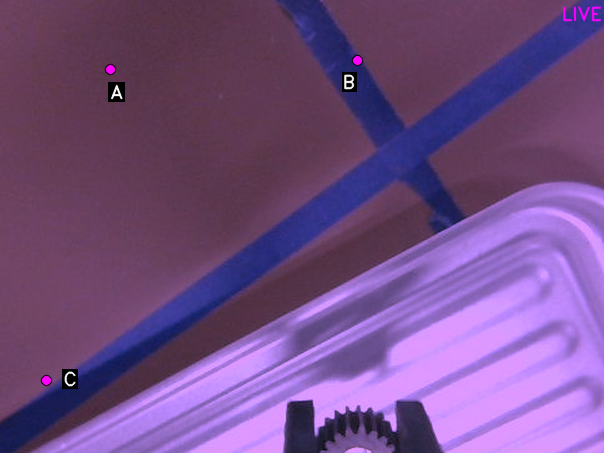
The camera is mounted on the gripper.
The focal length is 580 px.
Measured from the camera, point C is 18 cm away.
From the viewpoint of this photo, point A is 16 cm away.
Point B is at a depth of 16 cm.
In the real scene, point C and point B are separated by 13 cm, point to point.
